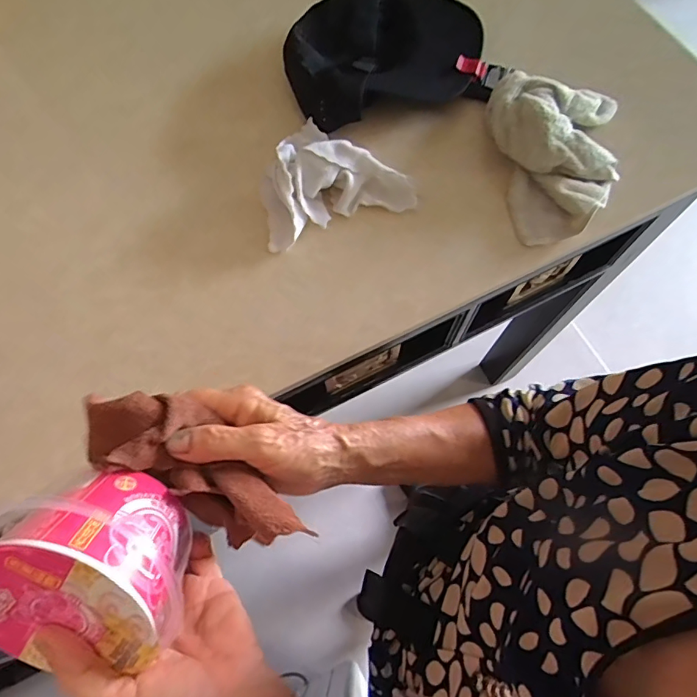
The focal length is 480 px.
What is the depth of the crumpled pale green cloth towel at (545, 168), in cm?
48.9
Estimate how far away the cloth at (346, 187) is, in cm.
49.5
